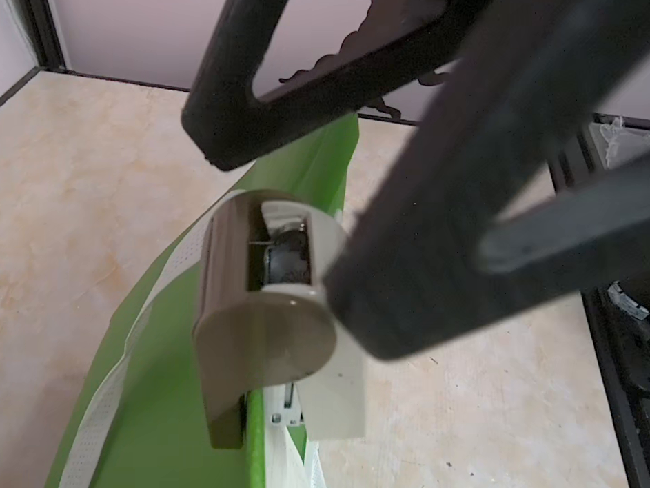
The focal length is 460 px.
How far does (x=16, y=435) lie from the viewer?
30.1 centimetres

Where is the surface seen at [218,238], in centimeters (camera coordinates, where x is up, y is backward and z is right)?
(0.1, -9.0, -2.2)

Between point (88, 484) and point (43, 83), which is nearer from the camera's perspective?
point (88, 484)

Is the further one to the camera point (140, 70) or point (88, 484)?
point (140, 70)

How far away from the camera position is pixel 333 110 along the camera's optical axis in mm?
112

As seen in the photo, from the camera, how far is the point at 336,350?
0.09 meters

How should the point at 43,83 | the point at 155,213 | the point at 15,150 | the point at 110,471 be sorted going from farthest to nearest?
the point at 43,83 → the point at 15,150 → the point at 155,213 → the point at 110,471

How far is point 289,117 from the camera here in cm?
10.8

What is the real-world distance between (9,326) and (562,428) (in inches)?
18.03

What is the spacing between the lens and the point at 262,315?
0.262 ft

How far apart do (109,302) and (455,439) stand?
309 millimetres

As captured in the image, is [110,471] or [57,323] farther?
[57,323]

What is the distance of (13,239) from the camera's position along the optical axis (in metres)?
0.43

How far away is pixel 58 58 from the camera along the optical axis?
29.35 inches

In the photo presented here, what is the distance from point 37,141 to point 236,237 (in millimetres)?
591

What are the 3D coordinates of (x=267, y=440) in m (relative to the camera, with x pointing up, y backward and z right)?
(-0.039, -0.094, -0.012)

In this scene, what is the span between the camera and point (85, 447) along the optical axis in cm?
16.6

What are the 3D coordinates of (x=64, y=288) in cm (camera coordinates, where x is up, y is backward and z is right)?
(-3.8, -40.0, -24.6)

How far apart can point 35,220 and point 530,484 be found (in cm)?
50.1

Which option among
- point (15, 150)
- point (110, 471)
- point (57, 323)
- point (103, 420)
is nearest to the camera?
point (110, 471)

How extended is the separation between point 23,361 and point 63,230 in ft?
0.50

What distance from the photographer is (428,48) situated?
11.9 cm

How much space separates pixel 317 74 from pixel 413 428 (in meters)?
0.30
